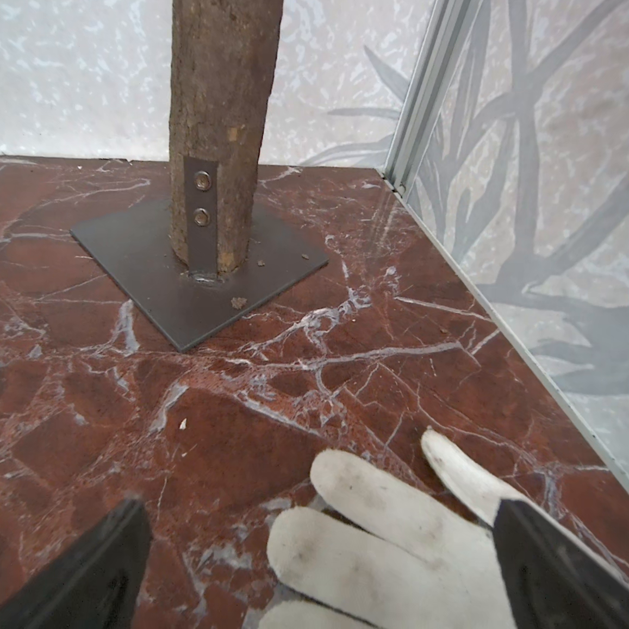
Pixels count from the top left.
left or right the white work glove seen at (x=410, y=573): Right
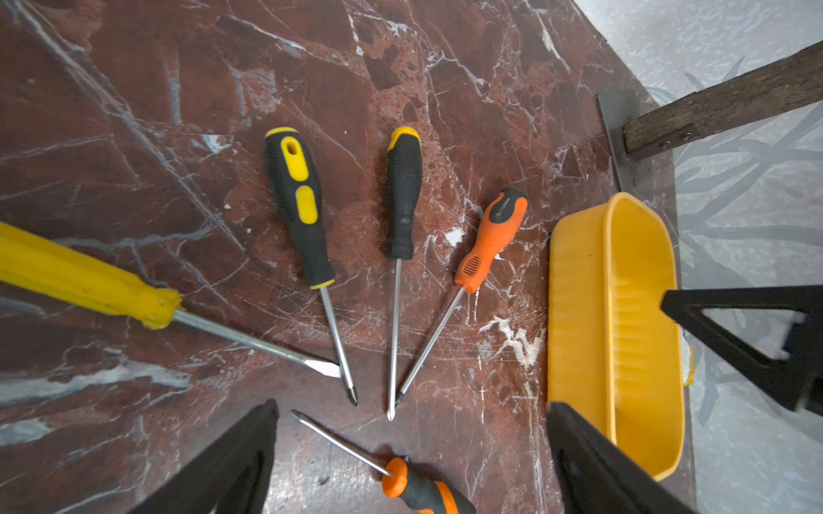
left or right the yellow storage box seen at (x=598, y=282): Right
